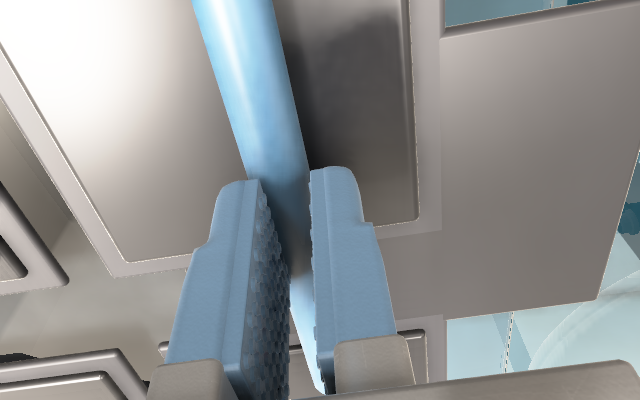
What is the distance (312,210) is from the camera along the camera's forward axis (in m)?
0.11

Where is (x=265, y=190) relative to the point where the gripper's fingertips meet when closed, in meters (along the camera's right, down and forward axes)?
(-0.008, -0.010, -0.008)

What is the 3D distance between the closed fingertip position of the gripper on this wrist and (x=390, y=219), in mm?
31

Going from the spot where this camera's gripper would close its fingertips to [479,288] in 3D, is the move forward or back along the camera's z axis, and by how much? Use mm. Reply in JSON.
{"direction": "forward", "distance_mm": 41}

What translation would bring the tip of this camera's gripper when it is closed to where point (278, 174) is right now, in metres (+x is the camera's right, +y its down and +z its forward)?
(-0.004, -0.014, -0.012)

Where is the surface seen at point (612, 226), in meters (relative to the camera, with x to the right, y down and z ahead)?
(0.092, 0.008, 0.156)

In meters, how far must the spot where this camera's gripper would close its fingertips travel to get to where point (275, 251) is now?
0.01

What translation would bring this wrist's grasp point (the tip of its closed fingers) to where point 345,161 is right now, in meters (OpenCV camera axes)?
(0.012, -0.018, 0.002)

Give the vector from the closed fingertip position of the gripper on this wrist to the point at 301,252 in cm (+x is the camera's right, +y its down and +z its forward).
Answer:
(0.1, 0.6, 0.5)

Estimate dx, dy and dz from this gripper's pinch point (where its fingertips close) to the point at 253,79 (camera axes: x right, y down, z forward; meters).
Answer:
(-0.008, -0.033, -0.027)

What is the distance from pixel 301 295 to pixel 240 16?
0.270ft

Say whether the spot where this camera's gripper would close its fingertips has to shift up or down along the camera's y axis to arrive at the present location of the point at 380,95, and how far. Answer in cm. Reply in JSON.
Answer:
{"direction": "up", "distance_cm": 3.4}

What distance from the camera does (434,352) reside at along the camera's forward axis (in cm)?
19.4

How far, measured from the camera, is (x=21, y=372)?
193 millimetres

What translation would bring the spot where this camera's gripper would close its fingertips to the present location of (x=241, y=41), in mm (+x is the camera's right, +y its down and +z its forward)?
(-10, -40, -32)

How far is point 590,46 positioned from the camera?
118 mm

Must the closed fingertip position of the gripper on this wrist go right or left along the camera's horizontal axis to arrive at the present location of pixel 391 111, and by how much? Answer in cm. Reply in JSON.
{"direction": "right", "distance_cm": 2.4}

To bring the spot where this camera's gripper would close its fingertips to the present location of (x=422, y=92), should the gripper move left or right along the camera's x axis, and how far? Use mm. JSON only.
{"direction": "right", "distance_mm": 31}
